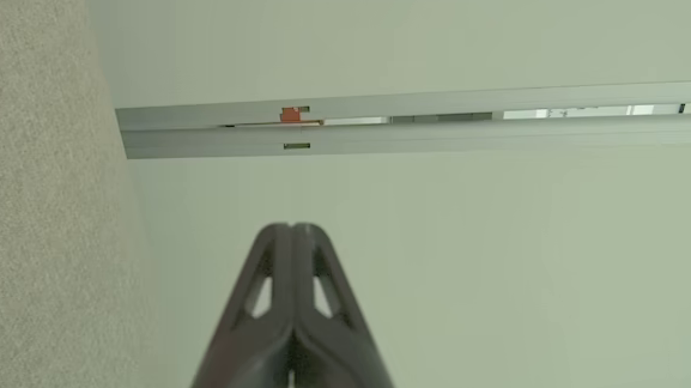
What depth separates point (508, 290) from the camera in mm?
897

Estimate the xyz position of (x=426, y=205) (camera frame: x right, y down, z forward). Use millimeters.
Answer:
(109, 17, 822)

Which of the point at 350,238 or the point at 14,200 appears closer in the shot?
the point at 14,200

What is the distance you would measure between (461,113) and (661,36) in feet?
0.774

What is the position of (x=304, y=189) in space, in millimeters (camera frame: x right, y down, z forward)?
(-56, -5, 802)

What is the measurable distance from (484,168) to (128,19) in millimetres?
487

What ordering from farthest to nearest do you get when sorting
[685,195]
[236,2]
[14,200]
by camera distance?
[685,195], [236,2], [14,200]

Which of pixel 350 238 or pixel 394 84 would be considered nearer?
pixel 394 84

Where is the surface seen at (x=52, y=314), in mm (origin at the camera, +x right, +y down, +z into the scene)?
(-144, 60, 272)

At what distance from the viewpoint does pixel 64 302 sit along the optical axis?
286 millimetres

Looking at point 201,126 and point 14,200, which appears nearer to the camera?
point 14,200

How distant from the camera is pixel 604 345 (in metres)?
0.953

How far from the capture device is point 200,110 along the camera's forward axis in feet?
2.438

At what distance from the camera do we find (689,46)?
2.403 feet

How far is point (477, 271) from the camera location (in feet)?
2.885

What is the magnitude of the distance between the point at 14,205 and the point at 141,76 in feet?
1.664

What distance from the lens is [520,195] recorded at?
82.0cm

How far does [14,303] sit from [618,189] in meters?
0.770

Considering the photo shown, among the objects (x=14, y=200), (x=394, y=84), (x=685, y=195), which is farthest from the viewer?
(x=685, y=195)

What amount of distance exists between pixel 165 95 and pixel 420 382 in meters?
0.618

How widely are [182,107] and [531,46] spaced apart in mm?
429

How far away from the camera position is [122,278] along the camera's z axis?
0.374m

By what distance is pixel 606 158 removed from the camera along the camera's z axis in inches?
31.40
